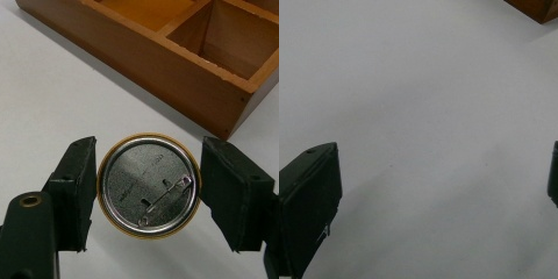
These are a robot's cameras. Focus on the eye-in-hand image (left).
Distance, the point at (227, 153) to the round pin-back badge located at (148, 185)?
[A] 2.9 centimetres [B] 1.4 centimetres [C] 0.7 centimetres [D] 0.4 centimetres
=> A
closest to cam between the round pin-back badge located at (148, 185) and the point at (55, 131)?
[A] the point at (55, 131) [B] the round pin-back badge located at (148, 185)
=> B
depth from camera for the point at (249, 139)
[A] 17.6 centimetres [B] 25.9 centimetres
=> A
